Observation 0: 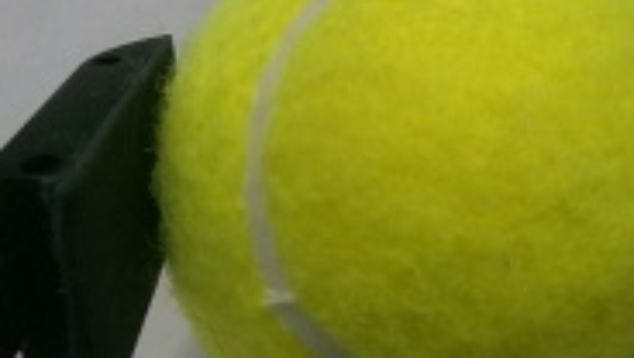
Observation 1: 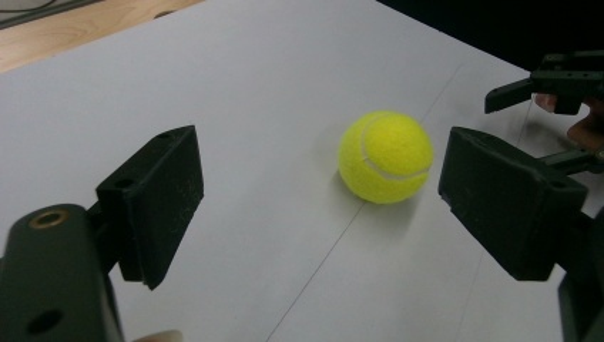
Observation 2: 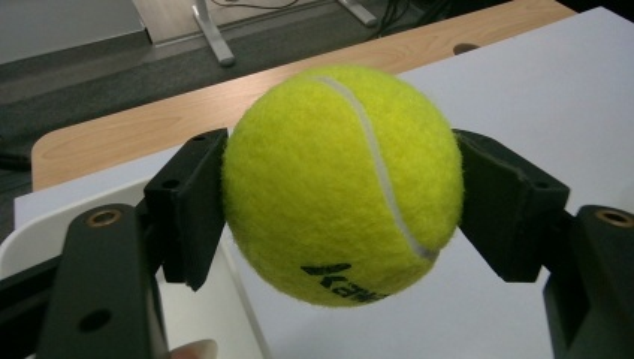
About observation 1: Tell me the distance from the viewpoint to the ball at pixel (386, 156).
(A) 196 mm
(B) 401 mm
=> (A) 196 mm
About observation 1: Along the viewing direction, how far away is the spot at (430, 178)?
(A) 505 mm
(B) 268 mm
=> (B) 268 mm
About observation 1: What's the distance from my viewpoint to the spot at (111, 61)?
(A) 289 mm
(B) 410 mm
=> (A) 289 mm
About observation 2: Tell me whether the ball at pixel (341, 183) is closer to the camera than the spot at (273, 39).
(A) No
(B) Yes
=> (B) Yes
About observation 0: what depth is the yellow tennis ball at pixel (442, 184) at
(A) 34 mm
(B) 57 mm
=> (B) 57 mm
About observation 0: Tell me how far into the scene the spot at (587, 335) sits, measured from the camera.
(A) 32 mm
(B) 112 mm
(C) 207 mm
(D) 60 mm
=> (D) 60 mm
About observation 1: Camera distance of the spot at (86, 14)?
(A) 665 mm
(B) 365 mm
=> (B) 365 mm
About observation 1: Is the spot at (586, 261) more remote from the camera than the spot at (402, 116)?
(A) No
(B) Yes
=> (A) No
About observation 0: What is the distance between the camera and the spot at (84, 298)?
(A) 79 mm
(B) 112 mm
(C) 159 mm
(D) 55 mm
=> (A) 79 mm
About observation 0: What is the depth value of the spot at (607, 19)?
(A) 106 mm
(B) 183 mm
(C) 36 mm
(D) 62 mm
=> (D) 62 mm
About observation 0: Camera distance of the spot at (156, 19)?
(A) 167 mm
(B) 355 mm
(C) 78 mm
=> (A) 167 mm
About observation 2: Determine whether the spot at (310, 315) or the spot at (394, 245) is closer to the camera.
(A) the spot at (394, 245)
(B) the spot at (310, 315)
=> (A) the spot at (394, 245)
